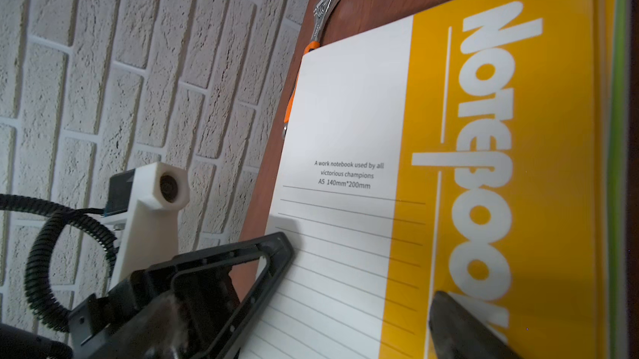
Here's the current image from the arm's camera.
Laterally, the notebook lies away from the gripper tips by 2.7 inches to the right.
In this camera frame, the fingers aim at the notebook once they move up.
Along the gripper's pointing direction, the notebook lies ahead of the fingertips by 1.6 inches.
